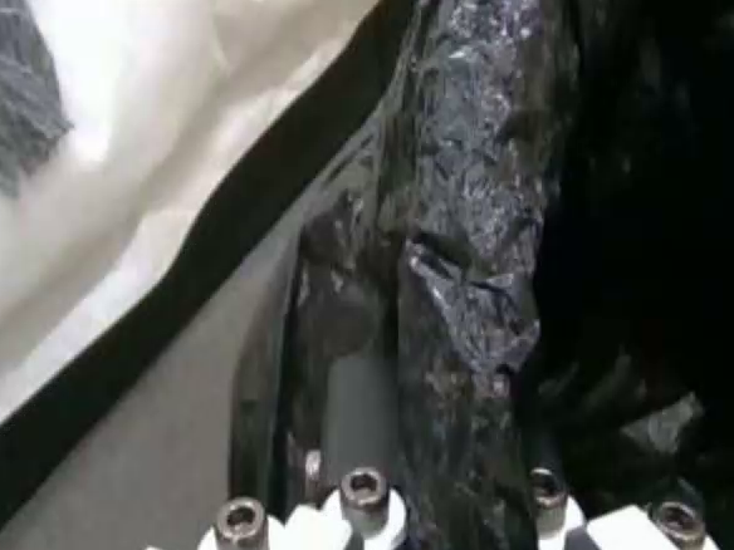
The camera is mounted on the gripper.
1. Does pixel column 380, row 6 lie farther from the camera than pixel column 421, row 136? True or false?
true
2. what's the gap in depth from pixel column 23, row 34 to pixel column 162, row 220
Write numbers in words.
ninety-seven millimetres
3. Of pixel column 177, row 273 and pixel column 429, row 374, which sits deeper in the scene?
pixel column 177, row 273
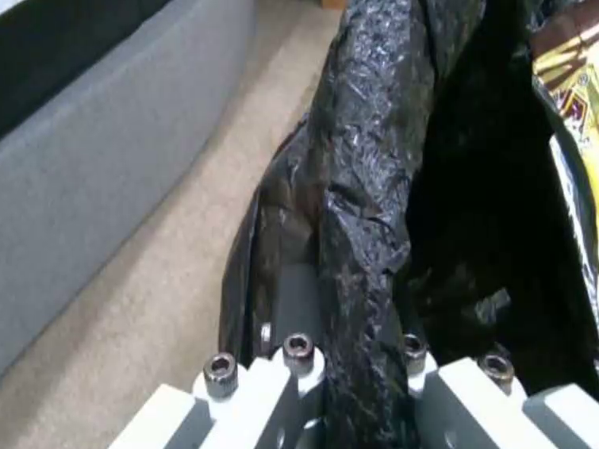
4. Does pixel column 168, row 220 lie farther from the camera than pixel column 61, row 301? True or false?
true
5. what's the gap in depth from pixel column 166, row 81 to pixel column 228, row 140
Write numbers in words.
one hundred forty-eight millimetres
6. Of pixel column 69, row 99 and pixel column 176, row 24, which sits deeper in the scene?
pixel column 176, row 24
